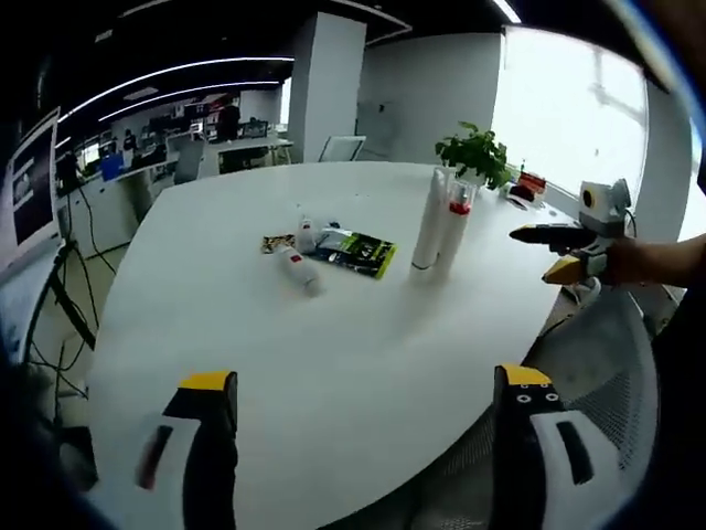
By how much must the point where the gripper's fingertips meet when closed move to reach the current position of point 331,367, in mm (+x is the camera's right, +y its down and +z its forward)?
(-27, 62, 112)

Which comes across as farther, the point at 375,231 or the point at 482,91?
the point at 482,91

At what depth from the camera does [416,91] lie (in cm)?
247.8

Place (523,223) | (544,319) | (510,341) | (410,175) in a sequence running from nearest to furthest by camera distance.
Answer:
(510,341), (544,319), (523,223), (410,175)

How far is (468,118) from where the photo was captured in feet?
6.907

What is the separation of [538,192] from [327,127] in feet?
8.312

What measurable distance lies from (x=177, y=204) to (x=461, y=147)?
46.62 inches

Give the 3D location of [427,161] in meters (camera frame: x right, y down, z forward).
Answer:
(0.914, -1.349, 2.771)

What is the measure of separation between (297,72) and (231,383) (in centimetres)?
346.4

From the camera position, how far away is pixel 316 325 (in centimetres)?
28.4

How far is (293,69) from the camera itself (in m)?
2.292

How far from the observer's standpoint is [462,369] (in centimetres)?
24.2

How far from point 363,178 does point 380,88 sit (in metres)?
3.141

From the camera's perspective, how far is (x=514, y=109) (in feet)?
5.384

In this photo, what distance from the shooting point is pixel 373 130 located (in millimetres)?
3324

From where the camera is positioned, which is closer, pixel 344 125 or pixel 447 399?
pixel 447 399

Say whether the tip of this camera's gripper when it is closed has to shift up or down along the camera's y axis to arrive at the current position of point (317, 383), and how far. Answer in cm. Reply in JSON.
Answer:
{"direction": "down", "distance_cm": 7.4}

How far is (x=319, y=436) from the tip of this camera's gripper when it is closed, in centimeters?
12.1

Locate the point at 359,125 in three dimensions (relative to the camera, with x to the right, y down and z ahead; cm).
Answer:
(1.7, -239.4, 351.9)

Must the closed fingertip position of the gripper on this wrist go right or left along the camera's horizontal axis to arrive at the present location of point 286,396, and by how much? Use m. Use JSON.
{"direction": "left", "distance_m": 0.069}

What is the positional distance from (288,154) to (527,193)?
2652mm

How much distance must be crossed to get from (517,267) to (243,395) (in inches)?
22.66

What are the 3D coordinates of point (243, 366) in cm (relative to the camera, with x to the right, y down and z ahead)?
(-12.8, 11.3, 21.9)

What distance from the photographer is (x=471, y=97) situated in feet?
6.410

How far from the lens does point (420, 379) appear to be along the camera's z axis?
231 mm

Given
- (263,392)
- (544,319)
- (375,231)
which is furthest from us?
(375,231)

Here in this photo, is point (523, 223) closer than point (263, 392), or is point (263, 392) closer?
point (263, 392)
